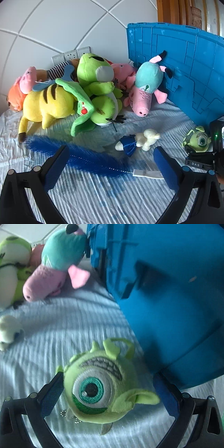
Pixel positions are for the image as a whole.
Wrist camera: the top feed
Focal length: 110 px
proximity winner the white handle near 147,174 vs the blue bristle brush near 83,155:
the white handle
the green one-eyed plush near 198,140 ↔ the blue bristle brush near 83,155 distance:
30.7 centimeters
the green one-eyed plush near 198,140 observed depth:
20.6 centimeters
range the white handle near 147,174 to the blue dress near 129,144:
8.3 centimeters
farther object (the surface at 57,176 | the surface at 118,78):
the surface at 118,78
